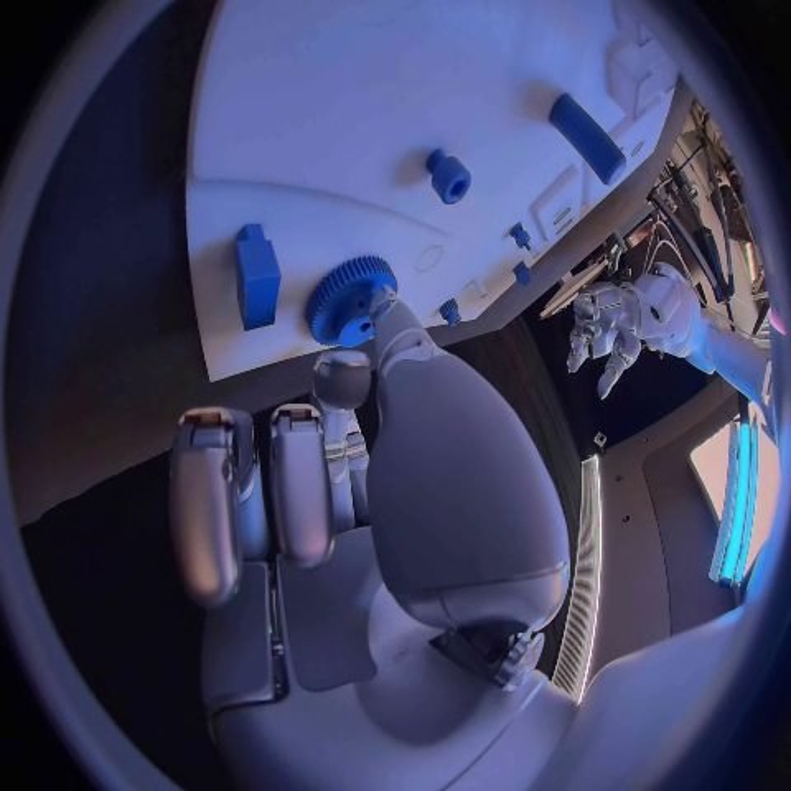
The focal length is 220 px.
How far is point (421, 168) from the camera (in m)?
0.08
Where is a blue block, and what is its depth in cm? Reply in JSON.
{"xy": [256, 274], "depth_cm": 5.8}
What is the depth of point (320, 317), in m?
0.12
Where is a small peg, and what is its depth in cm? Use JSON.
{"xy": [447, 175], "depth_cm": 6.0}
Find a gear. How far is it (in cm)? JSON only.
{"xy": [348, 297], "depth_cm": 11.7}
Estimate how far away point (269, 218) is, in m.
0.07
